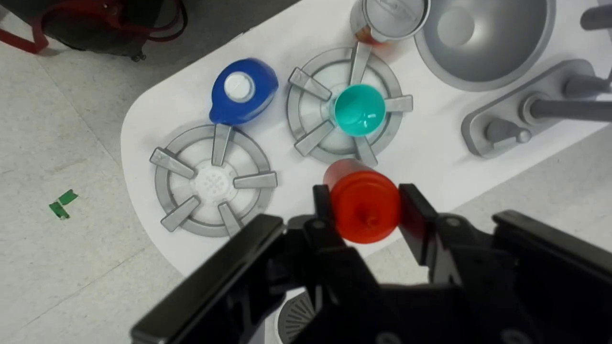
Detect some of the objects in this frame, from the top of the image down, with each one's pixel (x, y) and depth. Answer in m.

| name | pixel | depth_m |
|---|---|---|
| tin can | [372, 22] | 0.334 |
| black bag | [120, 27] | 0.576 |
| gray sink basin | [470, 45] | 0.411 |
| gray stove burner | [315, 86] | 0.370 |
| blue bottle | [243, 91] | 0.269 |
| gray faucet | [538, 107] | 0.376 |
| teal cup | [359, 110] | 0.330 |
| gray stove burner | [219, 181] | 0.398 |
| green tape | [69, 196] | 0.840 |
| green tape | [56, 207] | 0.842 |

